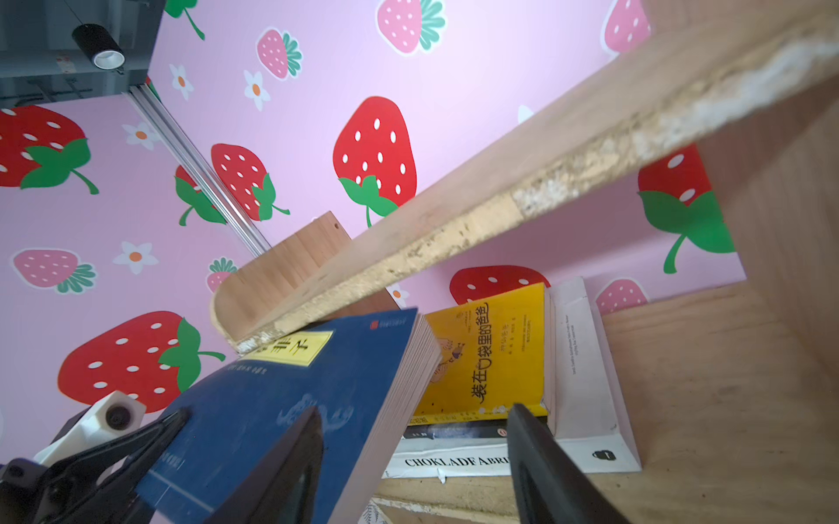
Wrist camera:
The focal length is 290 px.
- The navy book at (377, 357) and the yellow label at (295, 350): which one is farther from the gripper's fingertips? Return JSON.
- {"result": "yellow label"}
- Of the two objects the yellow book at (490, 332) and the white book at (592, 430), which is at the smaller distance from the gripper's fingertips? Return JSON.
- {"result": "white book"}
